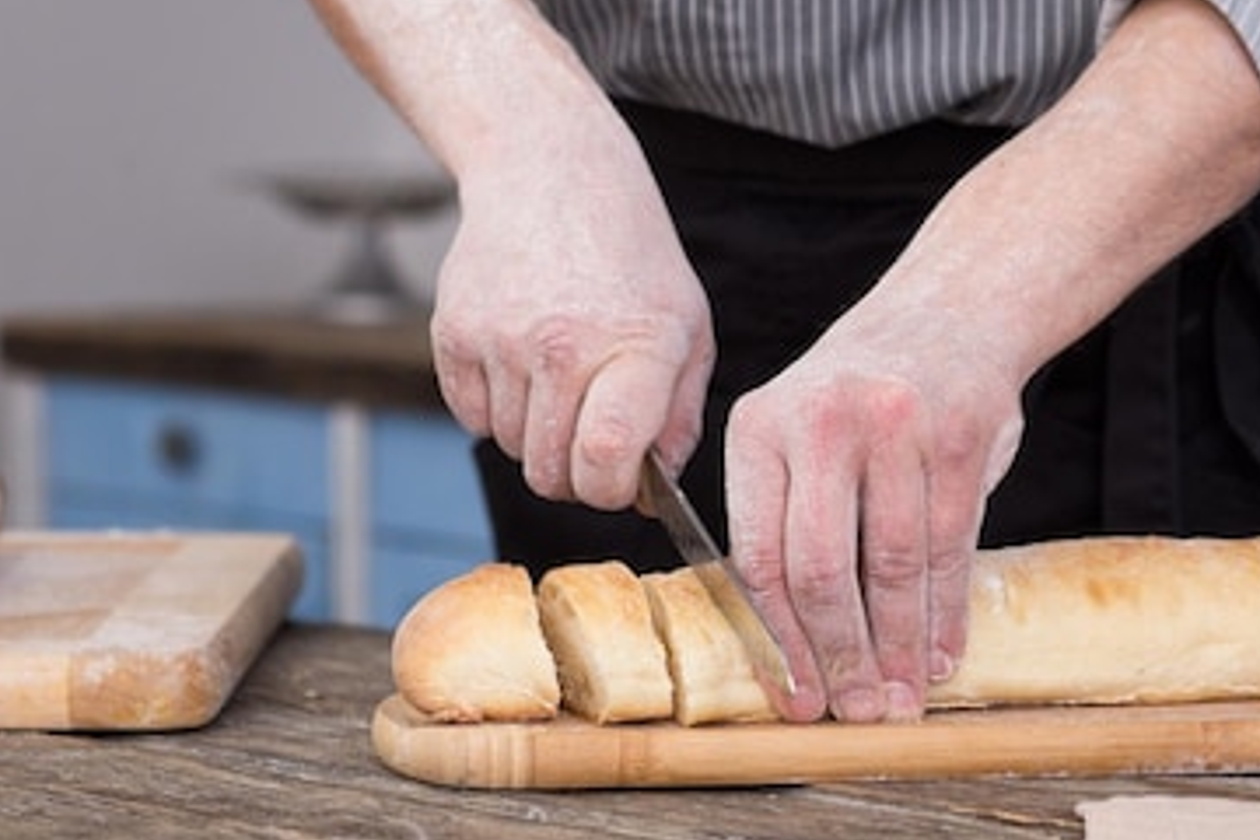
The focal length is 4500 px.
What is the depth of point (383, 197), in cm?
355.3
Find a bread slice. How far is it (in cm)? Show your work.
Position in the image: (477, 649)
Edges: (397, 628), (554, 673)
Span in the image = sqrt((554 - 397)^2 + (673 - 628)^2) = 163 px
True span ≈ 5.7 cm
Depth = focal length * true span / span in the image = 4500 * 5.7 / 163 = 157.4 cm
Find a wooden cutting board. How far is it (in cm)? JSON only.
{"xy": [932, 740], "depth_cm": 155.5}
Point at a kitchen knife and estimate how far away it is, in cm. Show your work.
Position in the image: (715, 575)
Edges: (642, 460), (792, 694)
Span in the image = sqrt((792 - 642)^2 + (694 - 460)^2) = 278 px
True span ≈ 9.8 cm
Depth = focal length * true span / span in the image = 4500 * 9.8 / 278 = 158.6 cm
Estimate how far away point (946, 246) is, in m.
1.575
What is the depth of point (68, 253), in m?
3.736
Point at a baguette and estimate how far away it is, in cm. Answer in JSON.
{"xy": [1006, 649], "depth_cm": 160.3}
